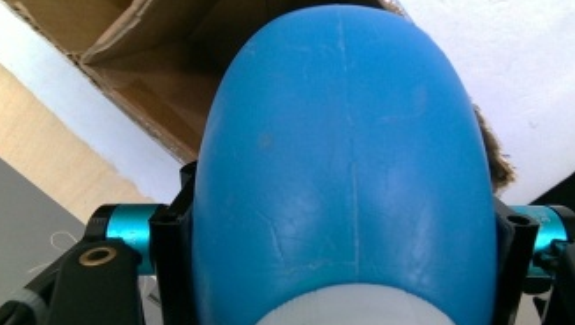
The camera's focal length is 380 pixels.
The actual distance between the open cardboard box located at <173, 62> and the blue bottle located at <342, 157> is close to 17.3 centimeters.
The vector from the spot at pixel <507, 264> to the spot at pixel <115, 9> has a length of 22.0 centimeters.
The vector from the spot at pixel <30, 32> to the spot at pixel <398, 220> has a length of 34.3 centimeters.
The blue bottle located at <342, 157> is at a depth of 7.0 centimeters.
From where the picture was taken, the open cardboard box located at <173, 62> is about 21.6 centimeters away.
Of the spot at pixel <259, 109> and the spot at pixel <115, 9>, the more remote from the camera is the spot at pixel <115, 9>.
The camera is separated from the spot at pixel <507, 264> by 8.0 centimeters.
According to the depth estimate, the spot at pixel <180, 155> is 15.1 centimeters from the camera.
